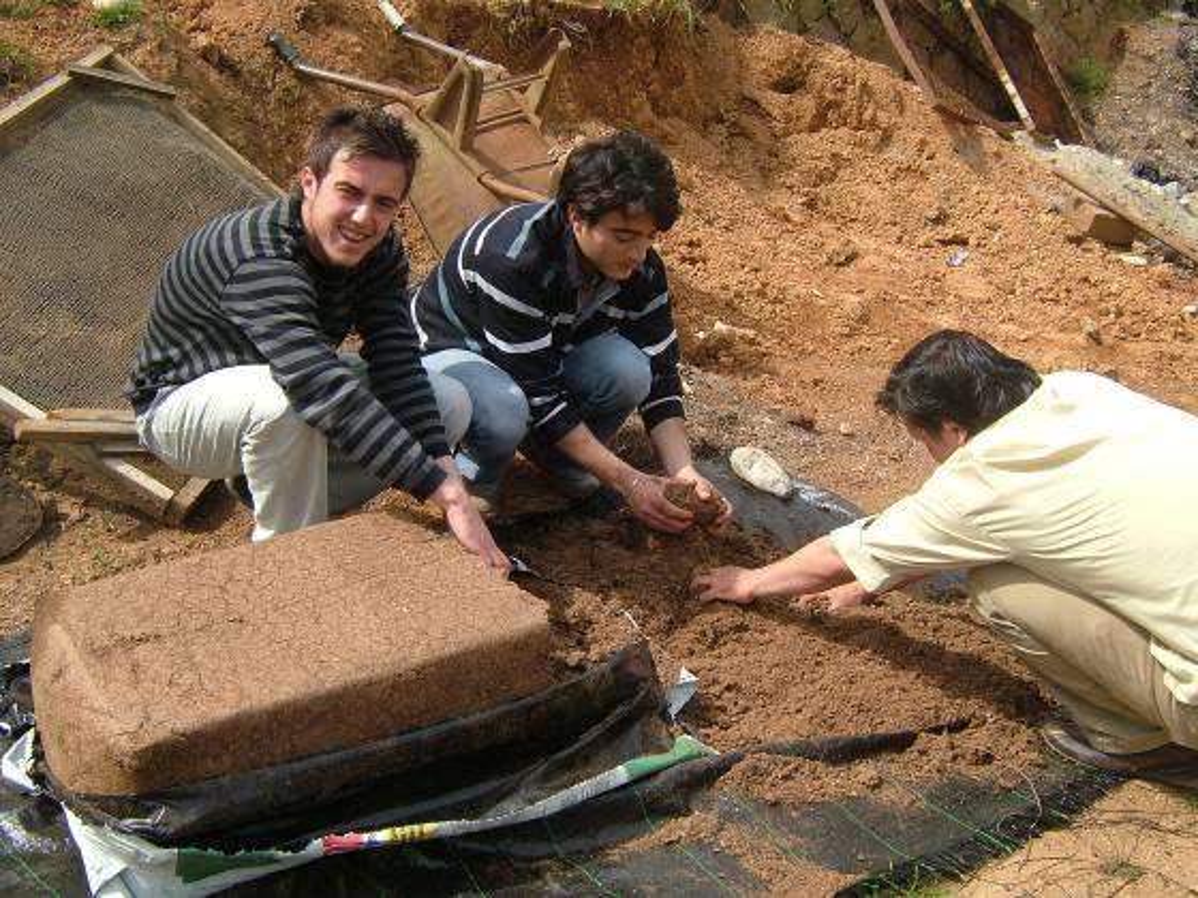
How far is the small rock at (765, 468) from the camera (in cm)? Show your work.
Edge pixels: (730, 451), (793, 491)
Real size ≈ 24.2 cm
Size in the image = √((793 − 730)² + (491 − 451)²) = 75 px
Focal length ≈ 1260 px
Depth = focal length × real size ÷ size in the image = 1260 × 24.2 ÷ 75 = 406.6 cm
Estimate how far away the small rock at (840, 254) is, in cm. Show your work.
Edge pixels: (824, 261), (859, 251)
Real size ≈ 20.3 cm
Size in the image = √((859 − 824)² + (261 − 251)²) = 36 px
Depth = focal length × real size ÷ size in the image = 1260 × 20.3 ÷ 36 = 710.5 cm
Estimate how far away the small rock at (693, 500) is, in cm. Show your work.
Edge pixels: (665, 487), (721, 517)
Real size ≈ 17.1 cm
Size in the image = √((721 − 665)² + (517 − 487)²) = 64 px
Depth = focal length × real size ÷ size in the image = 1260 × 17.1 ÷ 64 = 336.7 cm
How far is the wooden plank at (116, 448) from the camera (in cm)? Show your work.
Edge pixels: (95, 448), (143, 446)
Real size ≈ 13.5 cm
Size in the image = √((143 − 95)² + (448 − 446)²) = 48 px
Depth = focal length × real size ÷ size in the image = 1260 × 13.5 ÷ 48 = 354.4 cm
